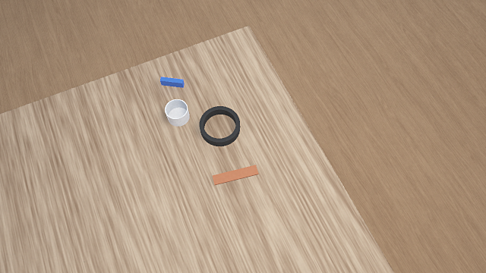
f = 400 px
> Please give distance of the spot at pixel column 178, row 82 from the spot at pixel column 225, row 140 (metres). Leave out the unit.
0.199
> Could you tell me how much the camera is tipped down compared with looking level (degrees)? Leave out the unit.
64
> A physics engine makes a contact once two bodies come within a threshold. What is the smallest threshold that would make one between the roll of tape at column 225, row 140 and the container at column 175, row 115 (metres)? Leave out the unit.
0.032
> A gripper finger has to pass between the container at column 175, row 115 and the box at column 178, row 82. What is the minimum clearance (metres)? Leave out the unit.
0.056
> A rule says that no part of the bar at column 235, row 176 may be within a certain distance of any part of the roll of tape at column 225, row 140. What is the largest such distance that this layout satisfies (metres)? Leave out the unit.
0.065
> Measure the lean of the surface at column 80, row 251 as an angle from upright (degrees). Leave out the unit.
90
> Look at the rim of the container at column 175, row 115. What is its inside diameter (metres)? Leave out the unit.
0.050
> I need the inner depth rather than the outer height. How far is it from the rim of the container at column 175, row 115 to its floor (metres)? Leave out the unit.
0.036
